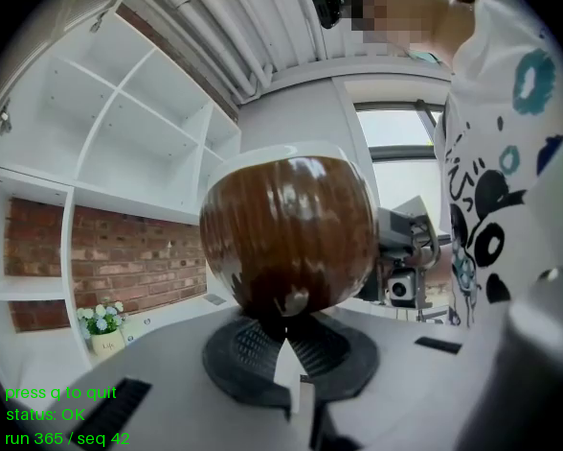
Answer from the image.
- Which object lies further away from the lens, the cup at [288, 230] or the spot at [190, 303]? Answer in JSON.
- {"answer": "spot at [190, 303]"}
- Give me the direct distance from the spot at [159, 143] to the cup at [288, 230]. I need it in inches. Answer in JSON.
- {"answer_in": 31.3}
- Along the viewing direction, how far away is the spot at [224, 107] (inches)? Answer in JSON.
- {"answer_in": 45.9}
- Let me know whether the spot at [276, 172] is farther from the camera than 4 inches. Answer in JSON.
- {"answer": false}
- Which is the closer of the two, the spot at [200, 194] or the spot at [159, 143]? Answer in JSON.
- {"answer": "spot at [159, 143]"}
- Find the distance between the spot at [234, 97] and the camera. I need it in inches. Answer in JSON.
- {"answer_in": 48.9}
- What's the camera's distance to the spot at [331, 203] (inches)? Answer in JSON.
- {"answer_in": 2.5}
